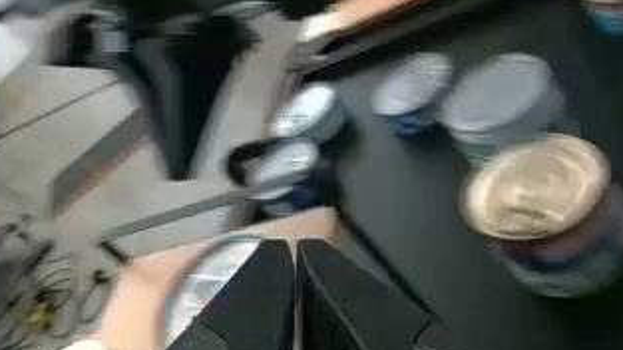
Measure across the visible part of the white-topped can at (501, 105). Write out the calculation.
Actual span ≈ 8.6 cm
Endpoints: (444, 125), (555, 87)
Apparent span = √((555 - 444)² + (125 - 87)²) = 117 px
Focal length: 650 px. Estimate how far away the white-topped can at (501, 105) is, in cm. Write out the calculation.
Depth = focal length · actual span / apparent span = 650 · 8.6 / 117 = 47.8 cm
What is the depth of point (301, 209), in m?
0.67
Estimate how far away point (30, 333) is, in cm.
268.4
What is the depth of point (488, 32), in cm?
67.9
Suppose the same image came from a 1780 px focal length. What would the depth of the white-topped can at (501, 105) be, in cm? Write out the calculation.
Depth = focal length · actual span / apparent span = 1780 · 8.6 / 117 = 130.8 cm
